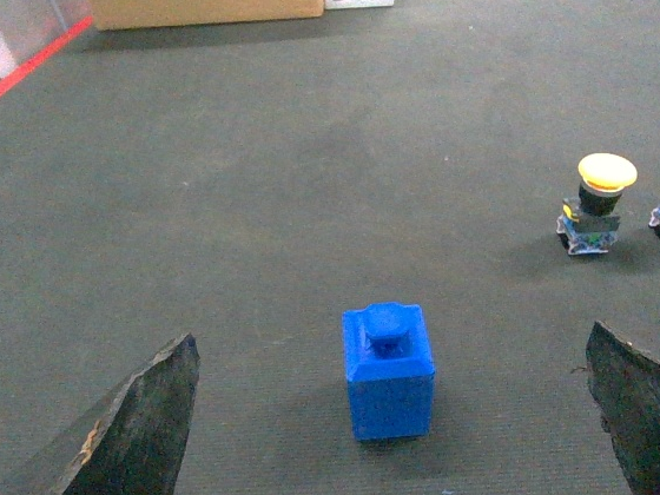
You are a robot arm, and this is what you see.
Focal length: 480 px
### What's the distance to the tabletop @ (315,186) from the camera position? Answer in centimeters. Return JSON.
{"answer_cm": 48.6}

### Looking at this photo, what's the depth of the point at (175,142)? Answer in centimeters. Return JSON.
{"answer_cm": 58.8}

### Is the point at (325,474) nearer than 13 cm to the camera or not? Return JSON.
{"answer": false}

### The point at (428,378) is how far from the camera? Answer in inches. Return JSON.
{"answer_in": 9.4}

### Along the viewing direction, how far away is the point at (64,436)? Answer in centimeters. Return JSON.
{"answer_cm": 7.2}

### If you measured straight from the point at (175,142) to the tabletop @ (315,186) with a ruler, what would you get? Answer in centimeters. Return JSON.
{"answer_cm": 21.2}

